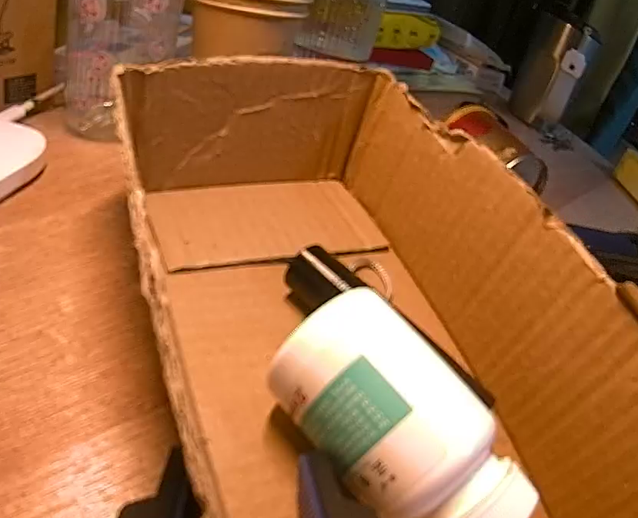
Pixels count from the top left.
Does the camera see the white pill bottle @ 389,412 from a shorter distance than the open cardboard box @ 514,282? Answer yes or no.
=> yes
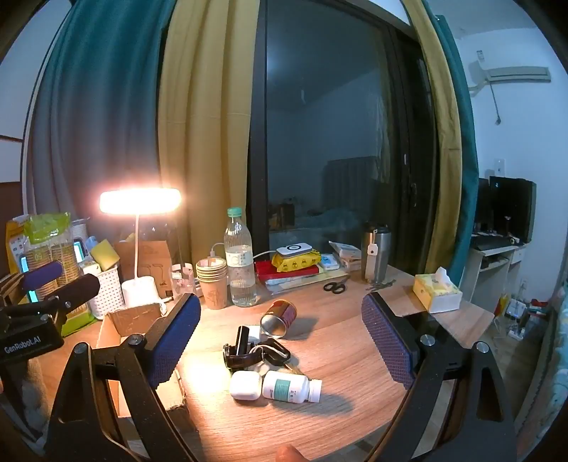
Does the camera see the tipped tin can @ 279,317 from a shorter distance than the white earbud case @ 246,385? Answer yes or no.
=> no
